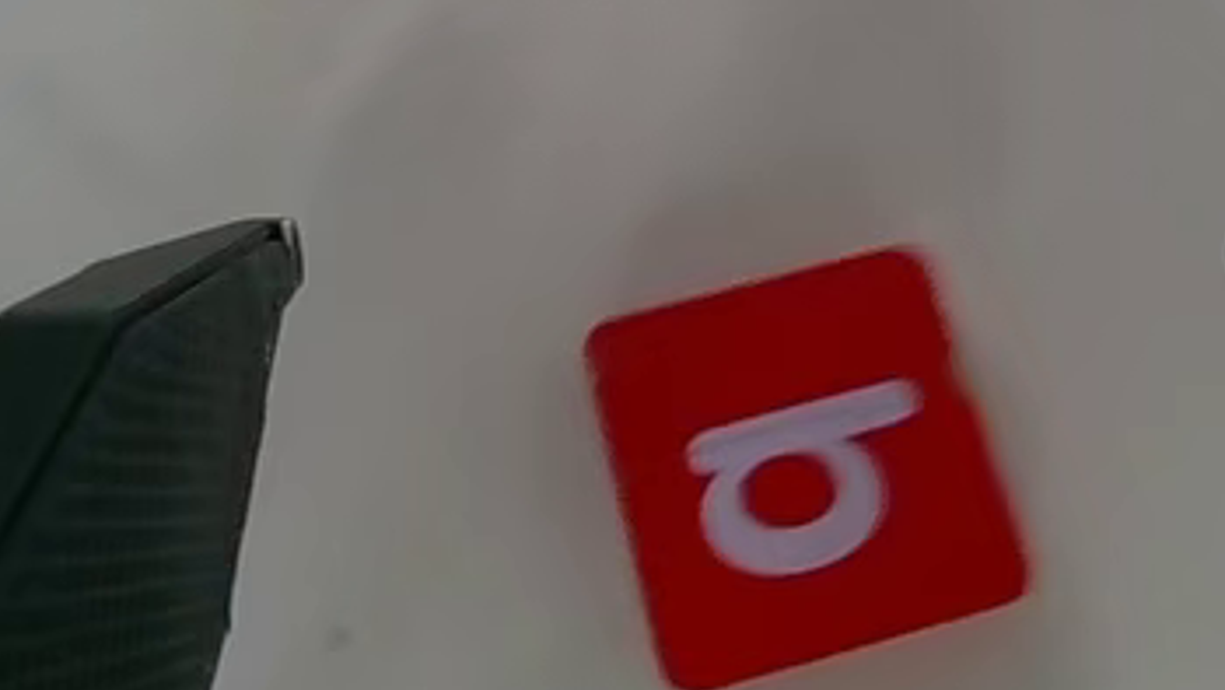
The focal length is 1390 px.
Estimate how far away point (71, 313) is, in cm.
7.5
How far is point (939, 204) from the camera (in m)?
0.138
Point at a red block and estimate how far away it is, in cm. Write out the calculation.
Location: (792, 436)
Endpoints: (748, 285), (853, 644)
Apparent size = √((853 - 748)² + (644 - 285)²) = 374 px
Real size ≈ 3.2 cm
Distance = focal length × real size / apparent size = 1390 × 3.2 / 374 = 11.9 cm
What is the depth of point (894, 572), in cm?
11.8
